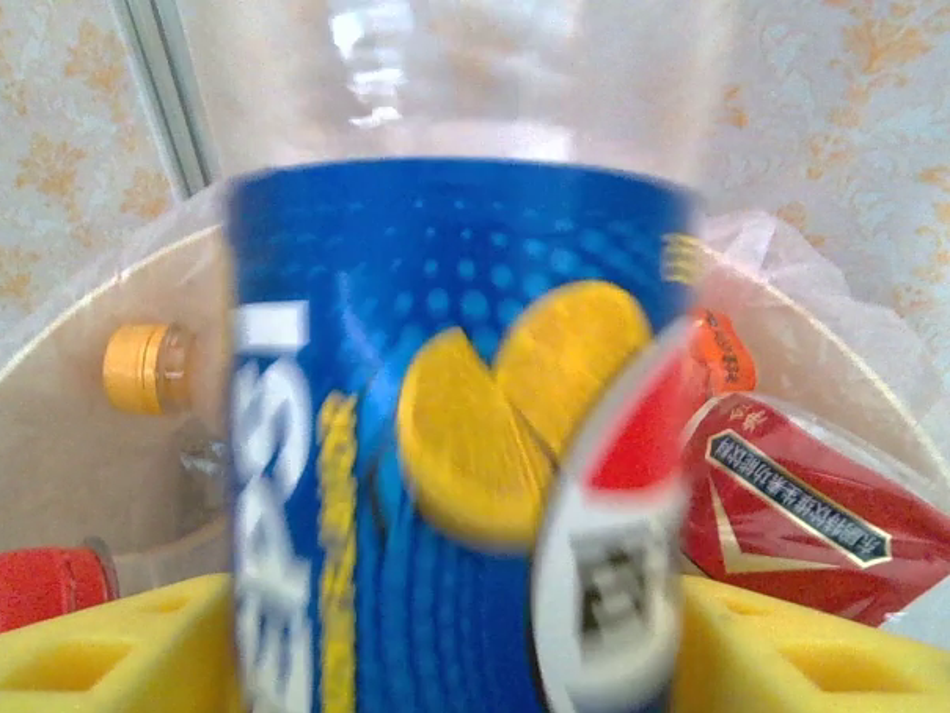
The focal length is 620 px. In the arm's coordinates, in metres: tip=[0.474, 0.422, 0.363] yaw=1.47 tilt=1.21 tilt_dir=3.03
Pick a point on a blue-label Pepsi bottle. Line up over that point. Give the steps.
Blue-label Pepsi bottle: pixel (448, 409)
Going straight down, the gripper lands at: (456, 602)
Error right in the picture ≈ -0.002 m
Error up in the picture ≈ 0.002 m
Picture right, in the arm's axes = (cos(yaw), sin(yaw)) = (cos(1.47), sin(1.47)) = (0.101, 0.995)
Picture up, in the arm's axes = (-sin(yaw), cos(yaw)) = (-0.995, 0.101)
Move = error right * picture right + error up * picture up = -0.002 * (0.101, 0.995) + 0.002 * (-0.995, 0.101) = (-0.002, -0.002) m
Target = tip + move = (0.474, 0.422) + (-0.002, -0.002) = (0.472, 0.420) m
Distance to move = sqrt((-0.002)^2 + (-0.002)^2) = 0.003 m
Already lined up (within 0.02 m)? 0.003 < 0.02, so yes
